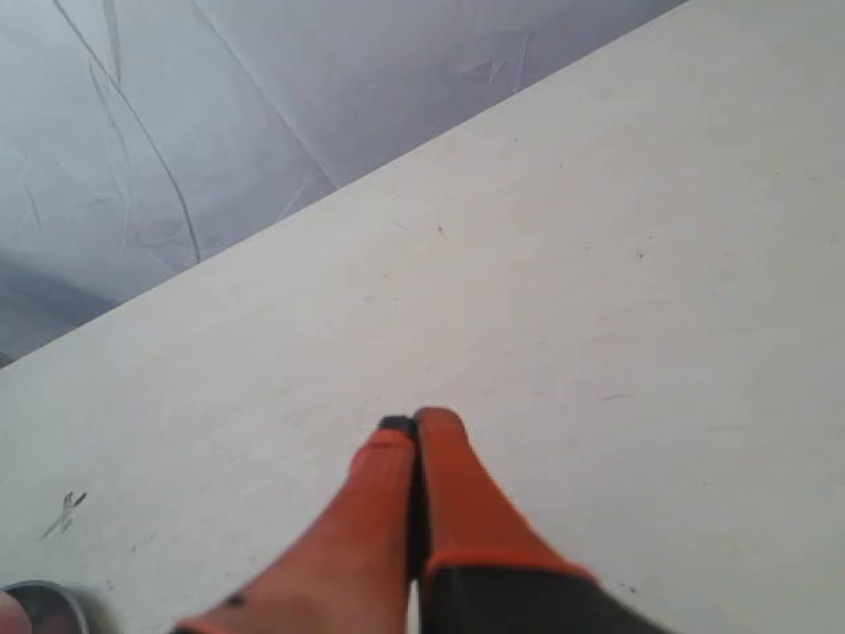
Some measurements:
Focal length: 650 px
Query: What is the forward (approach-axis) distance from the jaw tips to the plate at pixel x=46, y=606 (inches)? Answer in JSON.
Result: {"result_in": 9.0}
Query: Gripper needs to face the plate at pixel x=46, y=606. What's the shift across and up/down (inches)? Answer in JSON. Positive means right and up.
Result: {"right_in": -9.4, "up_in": -10.6}
